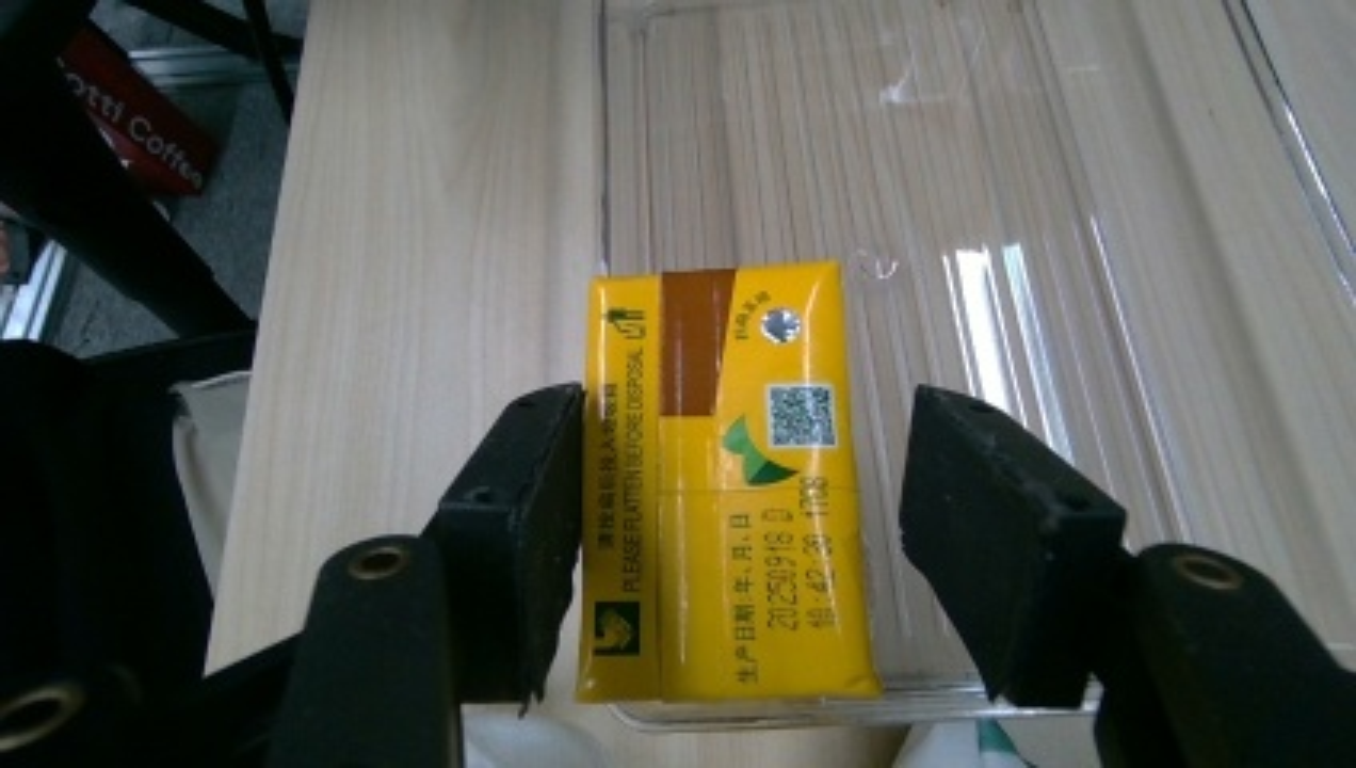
Q: Report the depth value at the yellow juice carton. (Unit: m) No need to be exact.
A: 0.10 m
Q: So how long's the yellow juice carton, in m? No need to be exact.
A: 0.06 m
